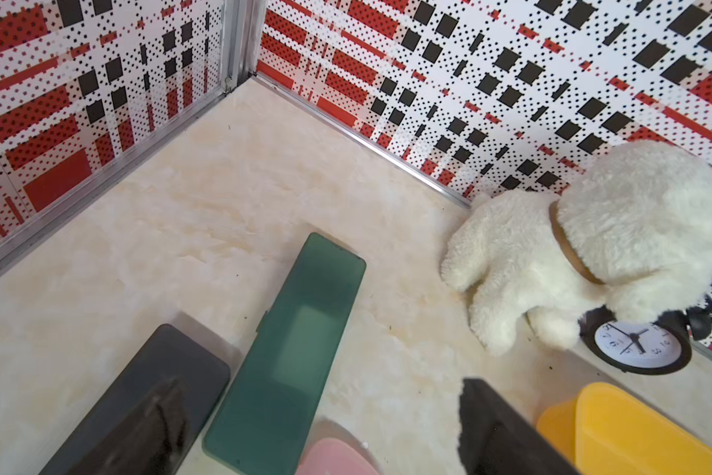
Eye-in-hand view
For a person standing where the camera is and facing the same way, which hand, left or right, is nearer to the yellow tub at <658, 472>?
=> right
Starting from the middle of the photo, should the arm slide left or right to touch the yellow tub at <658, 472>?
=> right
